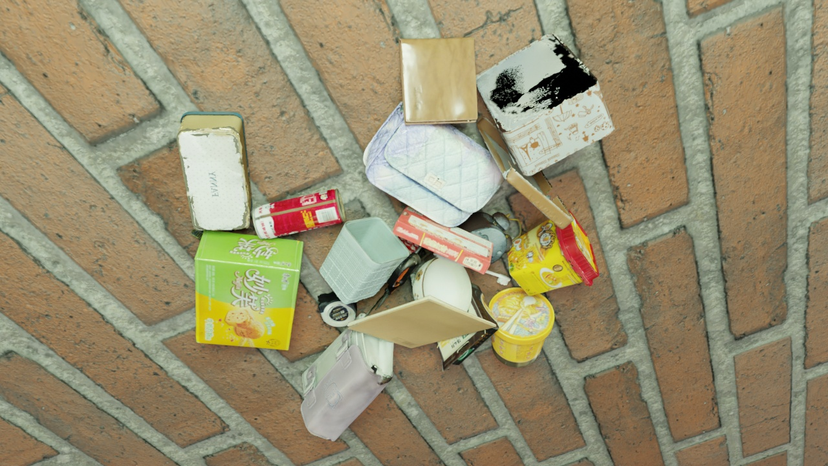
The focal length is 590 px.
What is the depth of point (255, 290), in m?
0.94
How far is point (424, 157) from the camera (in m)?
0.84
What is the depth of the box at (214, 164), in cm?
84.4
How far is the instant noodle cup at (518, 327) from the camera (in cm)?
110.4
